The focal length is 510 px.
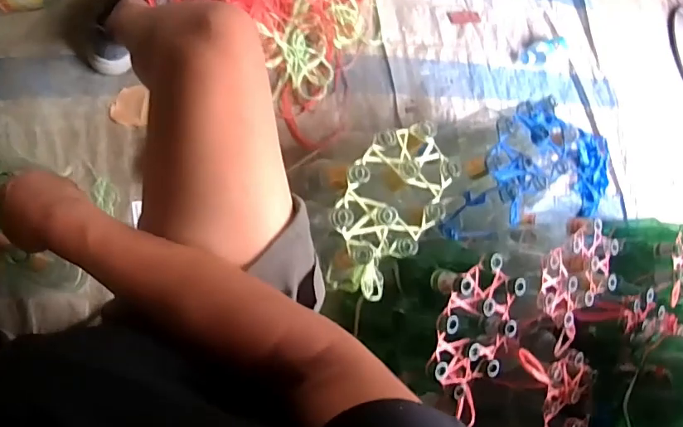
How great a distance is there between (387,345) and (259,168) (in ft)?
1.545

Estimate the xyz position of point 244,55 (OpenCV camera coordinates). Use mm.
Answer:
(-82, -137, 425)

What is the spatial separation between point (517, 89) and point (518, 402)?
0.690 metres

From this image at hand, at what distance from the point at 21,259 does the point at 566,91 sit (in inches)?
48.66

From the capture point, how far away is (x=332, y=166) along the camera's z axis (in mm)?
721

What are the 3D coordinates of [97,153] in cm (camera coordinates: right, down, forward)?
(-42.6, -10.1, 82.1)

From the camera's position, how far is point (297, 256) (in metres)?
0.470

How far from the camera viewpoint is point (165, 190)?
1.464 feet

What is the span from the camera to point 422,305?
2.684ft

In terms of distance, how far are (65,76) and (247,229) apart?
598mm

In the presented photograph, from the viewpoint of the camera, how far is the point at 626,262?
3.586ft

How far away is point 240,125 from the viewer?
0.429 meters

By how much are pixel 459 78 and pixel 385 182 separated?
0.450m

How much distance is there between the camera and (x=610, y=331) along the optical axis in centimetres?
94.1

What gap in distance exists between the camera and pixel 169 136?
43.5 centimetres

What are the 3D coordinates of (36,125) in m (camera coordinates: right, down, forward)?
(-0.527, -0.149, 0.765)

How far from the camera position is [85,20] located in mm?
804
